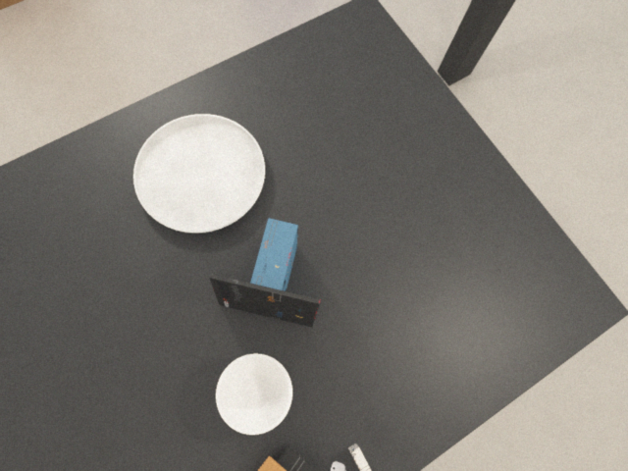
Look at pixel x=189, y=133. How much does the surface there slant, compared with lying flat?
20 deg
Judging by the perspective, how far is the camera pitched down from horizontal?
73 deg
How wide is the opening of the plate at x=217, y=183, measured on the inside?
24 cm
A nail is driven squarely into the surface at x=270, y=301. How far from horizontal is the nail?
10 deg
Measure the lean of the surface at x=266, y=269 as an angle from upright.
90 deg
